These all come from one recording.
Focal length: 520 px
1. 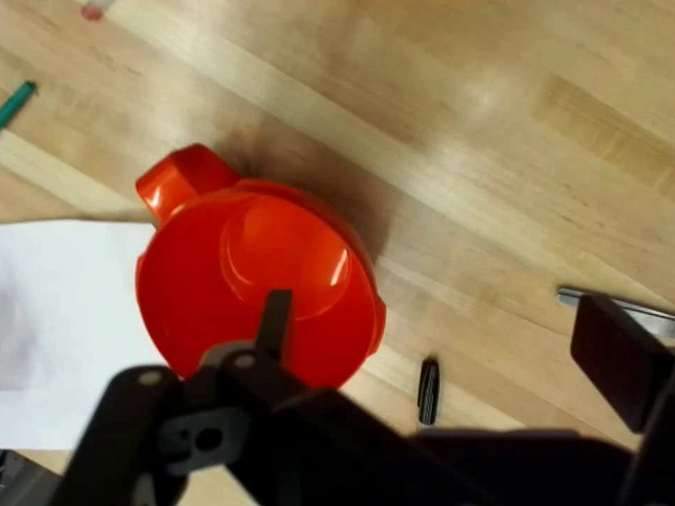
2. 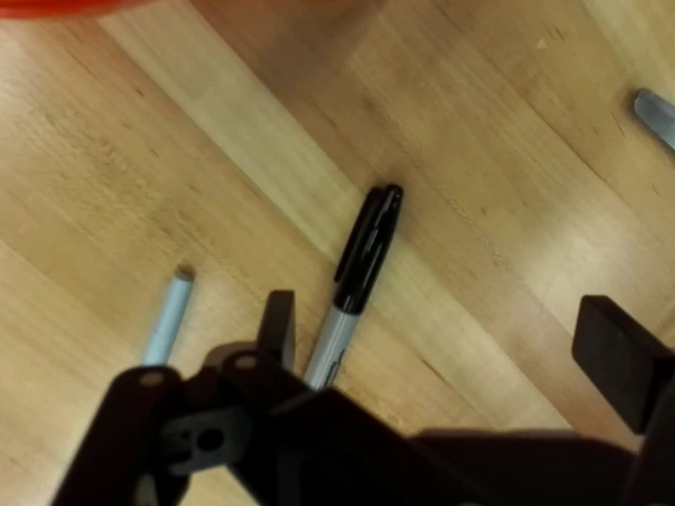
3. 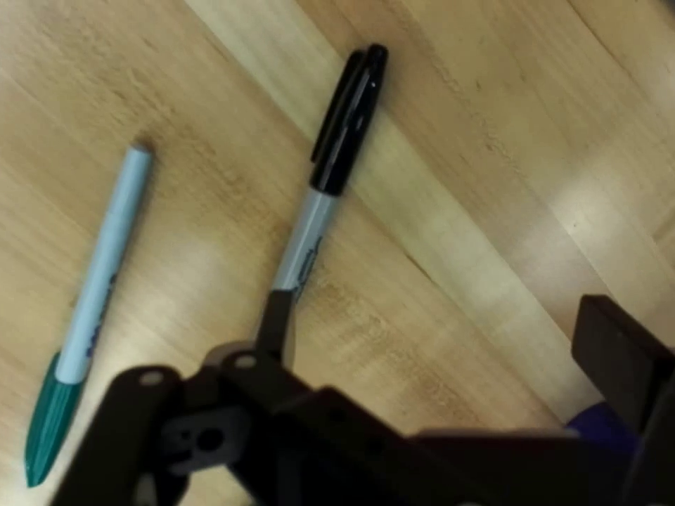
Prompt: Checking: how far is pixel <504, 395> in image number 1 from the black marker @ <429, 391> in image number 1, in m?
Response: 0.056

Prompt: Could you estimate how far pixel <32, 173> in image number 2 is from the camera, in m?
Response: 0.178

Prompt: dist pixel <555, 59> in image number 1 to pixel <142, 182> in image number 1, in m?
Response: 0.249

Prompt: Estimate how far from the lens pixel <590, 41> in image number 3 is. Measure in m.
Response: 0.183

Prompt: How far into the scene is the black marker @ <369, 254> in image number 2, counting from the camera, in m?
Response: 0.190

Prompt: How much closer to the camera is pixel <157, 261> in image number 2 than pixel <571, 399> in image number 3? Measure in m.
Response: 0.047

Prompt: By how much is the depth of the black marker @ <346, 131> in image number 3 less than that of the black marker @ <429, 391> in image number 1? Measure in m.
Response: 0.202

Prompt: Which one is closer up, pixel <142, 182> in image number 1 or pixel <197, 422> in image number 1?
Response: pixel <197, 422> in image number 1

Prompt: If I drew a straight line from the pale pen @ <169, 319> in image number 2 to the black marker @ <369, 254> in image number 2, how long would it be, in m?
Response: 0.077

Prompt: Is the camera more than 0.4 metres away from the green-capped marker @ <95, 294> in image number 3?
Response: No.

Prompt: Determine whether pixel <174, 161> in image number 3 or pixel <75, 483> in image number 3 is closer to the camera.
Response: pixel <75, 483> in image number 3

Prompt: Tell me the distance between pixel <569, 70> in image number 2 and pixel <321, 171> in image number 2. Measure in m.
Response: 0.100

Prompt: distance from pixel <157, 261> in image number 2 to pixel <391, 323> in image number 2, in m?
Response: 0.095

